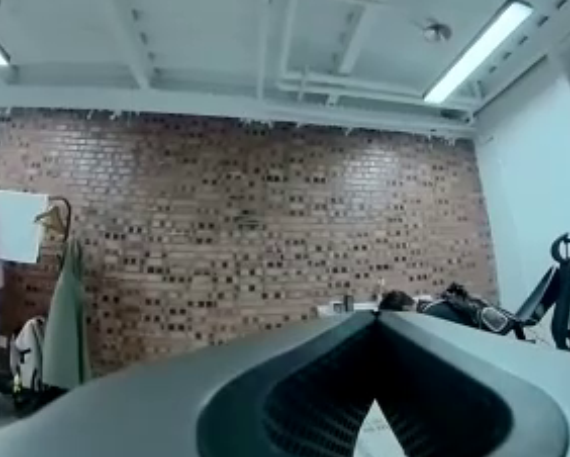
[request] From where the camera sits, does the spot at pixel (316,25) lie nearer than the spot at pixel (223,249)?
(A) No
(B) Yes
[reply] B
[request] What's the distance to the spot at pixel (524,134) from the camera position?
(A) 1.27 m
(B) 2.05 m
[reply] B
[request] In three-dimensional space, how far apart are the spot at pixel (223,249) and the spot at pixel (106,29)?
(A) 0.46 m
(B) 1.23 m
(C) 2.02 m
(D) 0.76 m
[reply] C
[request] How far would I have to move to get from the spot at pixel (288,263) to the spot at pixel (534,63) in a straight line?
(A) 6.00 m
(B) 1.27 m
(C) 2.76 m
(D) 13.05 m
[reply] C
